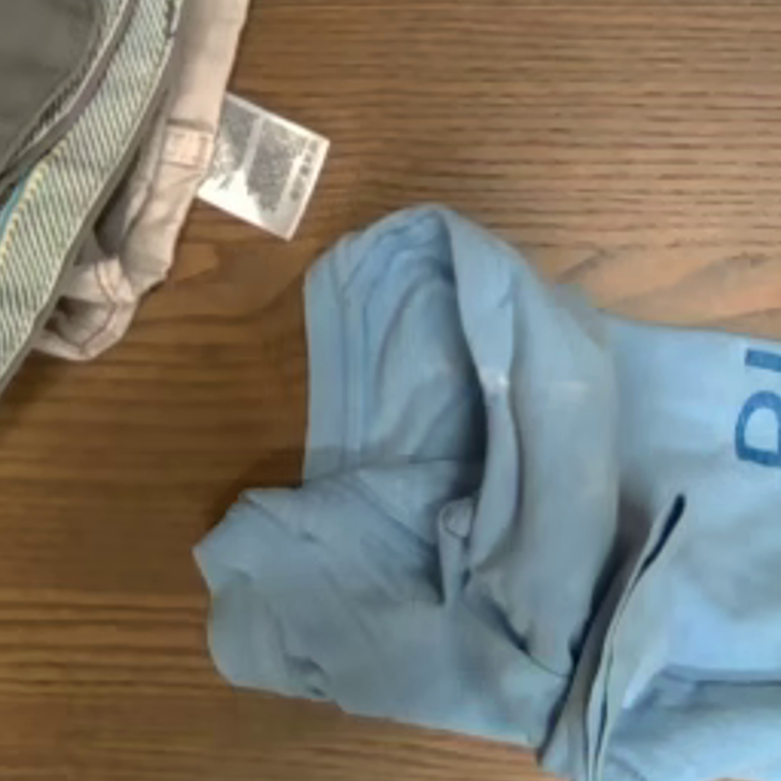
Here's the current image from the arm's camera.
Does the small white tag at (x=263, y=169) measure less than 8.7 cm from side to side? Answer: Yes.
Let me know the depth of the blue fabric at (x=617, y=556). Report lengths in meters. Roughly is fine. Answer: Maybe 0.29 m.
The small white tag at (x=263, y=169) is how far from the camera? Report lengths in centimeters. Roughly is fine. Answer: Looks like 33 cm.
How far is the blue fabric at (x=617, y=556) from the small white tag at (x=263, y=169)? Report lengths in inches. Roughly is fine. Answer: It's about 7 in.
